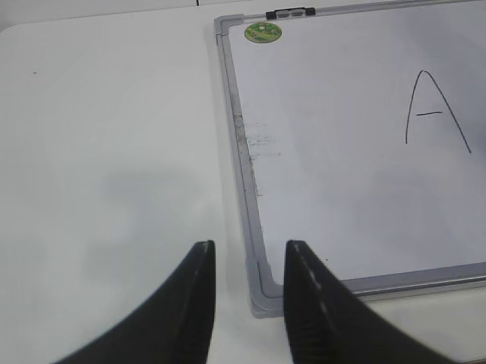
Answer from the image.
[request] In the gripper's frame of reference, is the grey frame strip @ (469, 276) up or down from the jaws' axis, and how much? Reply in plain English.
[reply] The up/down move of the end effector in its own frame that lines it up with the grey frame strip @ (469, 276) is 114 mm down.
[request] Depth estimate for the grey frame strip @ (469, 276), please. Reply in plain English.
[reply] Measured from the camera, the grey frame strip @ (469, 276) is 305 mm away.
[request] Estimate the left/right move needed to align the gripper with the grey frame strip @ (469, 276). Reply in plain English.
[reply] Relative to the jaws, the side-to-side position of the grey frame strip @ (469, 276) is 180 mm to the right.
